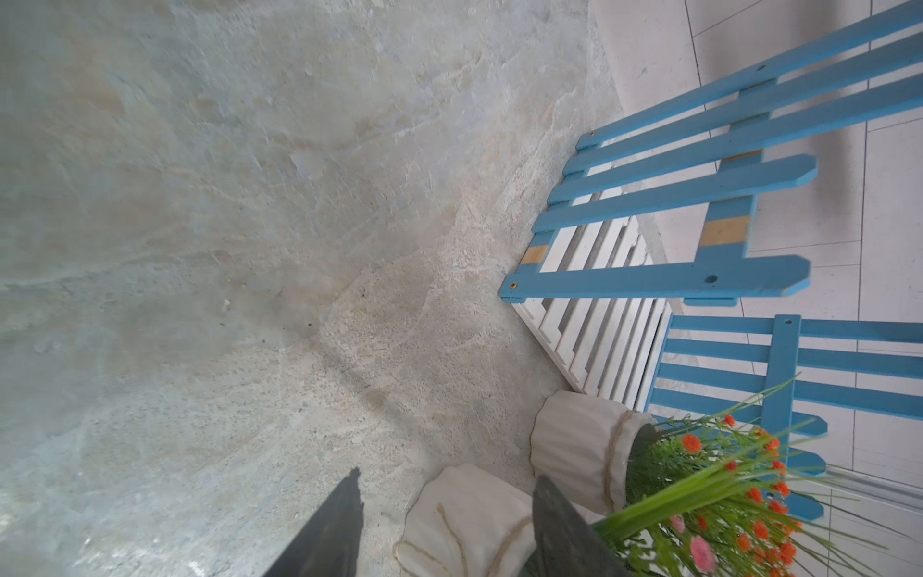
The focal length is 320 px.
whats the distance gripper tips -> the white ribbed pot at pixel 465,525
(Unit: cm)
10.8
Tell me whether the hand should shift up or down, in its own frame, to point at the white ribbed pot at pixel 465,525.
down
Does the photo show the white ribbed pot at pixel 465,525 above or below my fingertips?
below
